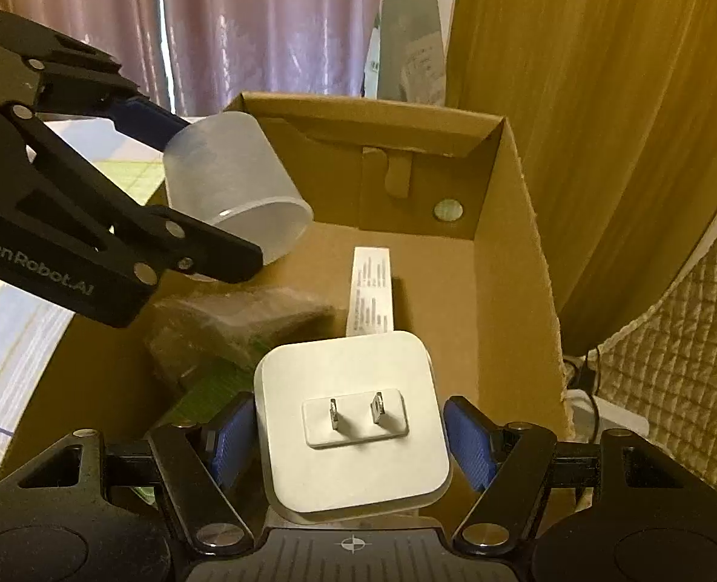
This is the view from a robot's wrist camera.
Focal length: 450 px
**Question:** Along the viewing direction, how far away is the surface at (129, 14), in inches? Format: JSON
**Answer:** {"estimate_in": 45.6}

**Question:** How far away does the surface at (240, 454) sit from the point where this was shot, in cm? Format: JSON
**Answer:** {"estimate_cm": 11.2}

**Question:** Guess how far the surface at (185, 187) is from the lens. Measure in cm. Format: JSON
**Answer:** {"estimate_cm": 17.1}

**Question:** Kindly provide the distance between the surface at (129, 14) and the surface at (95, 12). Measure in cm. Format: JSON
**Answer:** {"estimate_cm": 13.7}

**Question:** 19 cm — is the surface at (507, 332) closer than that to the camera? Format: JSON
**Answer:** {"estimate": false}

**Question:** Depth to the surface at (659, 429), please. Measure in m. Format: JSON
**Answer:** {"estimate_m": 0.554}

